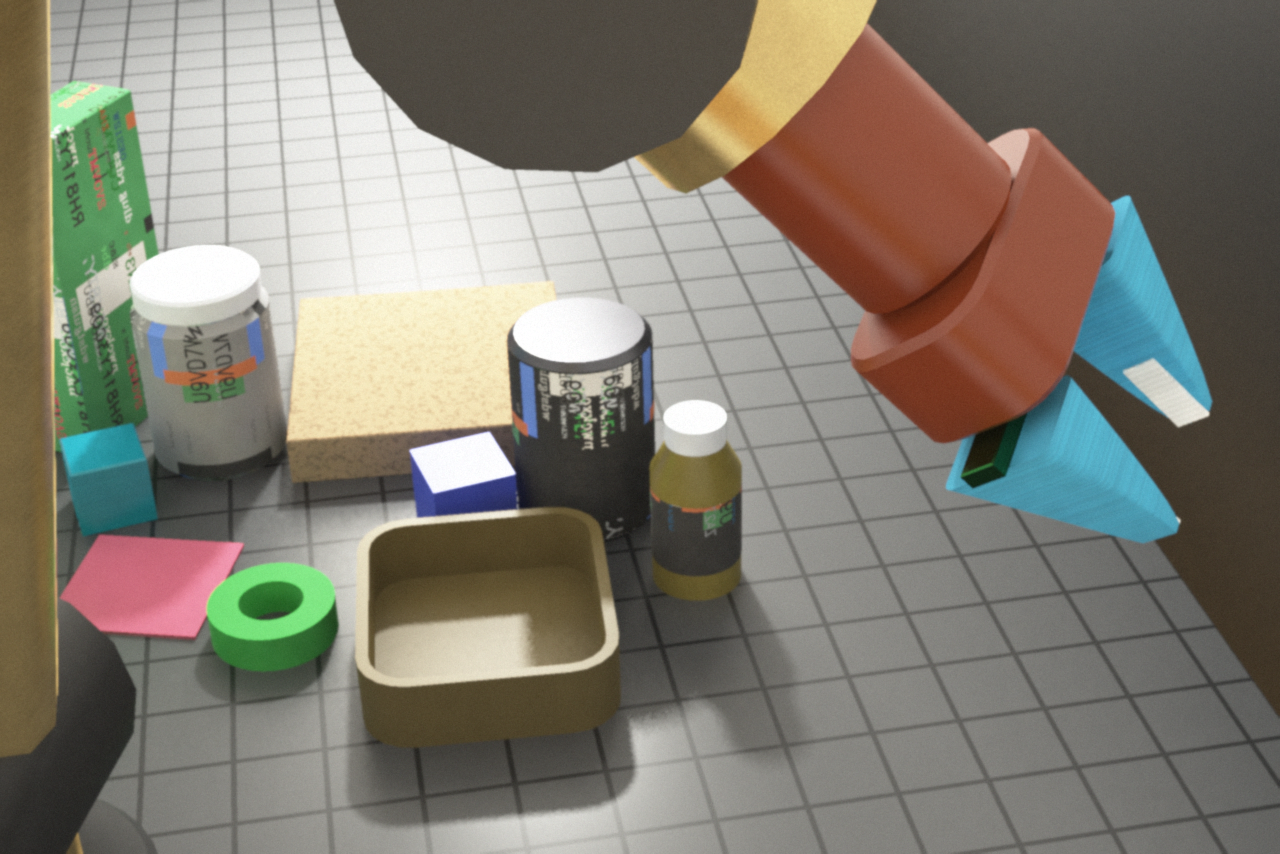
Query: Any idea how far the tray at (483, 623) is from the bottle at (696, 505)?
Result: 0.12 metres
Query: Give the depth of the box at (401, 376) relative to the camera.
Result: 1.13 metres
Query: The tray at (483, 623) — depth?
Result: 0.97 metres
Query: Depth check: is the bottle at (696, 505) in front of the spot at pixel (834, 97) from the camera's point of view?
Result: no
Query: So how far is the box at (401, 376) from the spot at pixel (834, 97)?
Result: 0.65 metres
Query: Which has the larger distance to the camera, the spot at pixel (784, 581) or the spot at pixel (313, 266)?
Result: the spot at pixel (313, 266)
